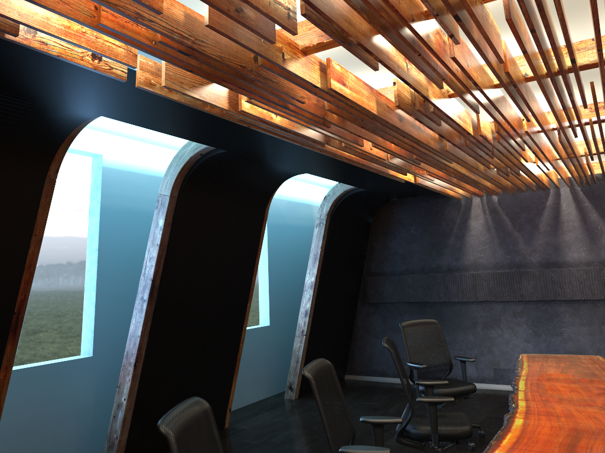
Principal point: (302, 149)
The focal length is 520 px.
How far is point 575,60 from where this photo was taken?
294 cm

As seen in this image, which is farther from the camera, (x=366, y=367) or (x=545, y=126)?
(x=366, y=367)

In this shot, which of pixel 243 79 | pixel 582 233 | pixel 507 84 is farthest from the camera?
pixel 582 233

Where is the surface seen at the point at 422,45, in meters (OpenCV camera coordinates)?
(0.65, -0.56, 2.82)

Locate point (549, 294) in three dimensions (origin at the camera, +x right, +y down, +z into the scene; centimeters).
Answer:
(367, 217, 769)

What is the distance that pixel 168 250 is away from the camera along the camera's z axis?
533 cm

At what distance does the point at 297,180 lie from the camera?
9.79 m

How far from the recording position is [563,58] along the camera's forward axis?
3.29m

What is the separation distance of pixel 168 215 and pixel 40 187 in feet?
4.71

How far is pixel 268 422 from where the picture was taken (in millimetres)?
6591

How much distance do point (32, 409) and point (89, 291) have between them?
125cm

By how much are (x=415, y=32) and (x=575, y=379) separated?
147 inches

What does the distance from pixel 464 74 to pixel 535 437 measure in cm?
219

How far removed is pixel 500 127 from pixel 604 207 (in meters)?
4.23

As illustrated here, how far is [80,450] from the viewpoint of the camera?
5.28 meters

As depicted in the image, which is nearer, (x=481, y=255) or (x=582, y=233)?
(x=582, y=233)

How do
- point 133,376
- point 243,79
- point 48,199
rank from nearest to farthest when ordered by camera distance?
1. point 243,79
2. point 48,199
3. point 133,376

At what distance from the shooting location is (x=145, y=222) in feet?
21.3

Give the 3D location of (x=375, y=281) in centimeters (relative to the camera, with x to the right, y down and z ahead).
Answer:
(129, 234, 916)

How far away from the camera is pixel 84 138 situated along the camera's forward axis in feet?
19.4

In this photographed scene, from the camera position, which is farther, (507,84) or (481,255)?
(481,255)

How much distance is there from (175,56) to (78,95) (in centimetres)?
120

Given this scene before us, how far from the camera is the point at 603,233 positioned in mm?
7505
